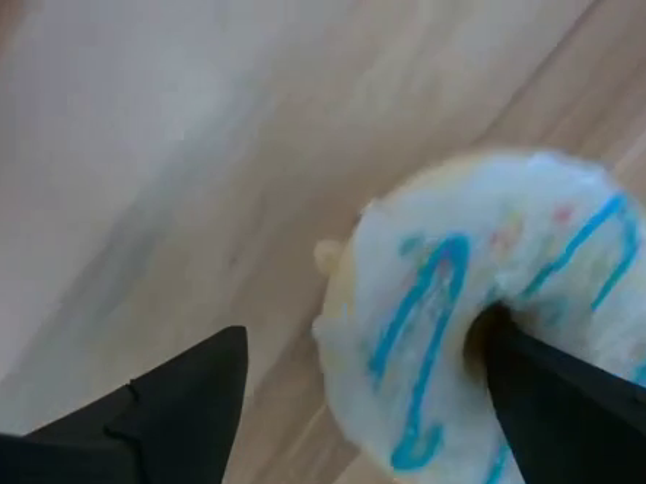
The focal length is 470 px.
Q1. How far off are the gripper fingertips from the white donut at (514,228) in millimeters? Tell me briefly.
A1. Measured at the fingertips, my distance to the white donut at (514,228) is 42 mm.

